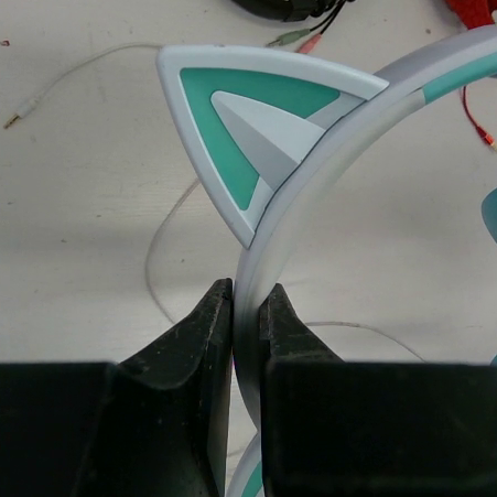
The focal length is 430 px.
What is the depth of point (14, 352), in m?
0.33
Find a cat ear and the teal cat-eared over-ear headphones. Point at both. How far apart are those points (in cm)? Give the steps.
Cat ear: pixel (250, 108), depth ≈ 10.5 cm
Teal cat-eared over-ear headphones: pixel (272, 122), depth ≈ 10.5 cm
Gap across the image ≈ 0.6 cm
Depth gap = 10.5 − 10.5 = 0.0 cm
Distance = √(gap across the image² + depth gap²) = √(0.6² + 0.0²) = 0.6 cm
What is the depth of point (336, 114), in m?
0.10
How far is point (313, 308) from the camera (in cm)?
41.4
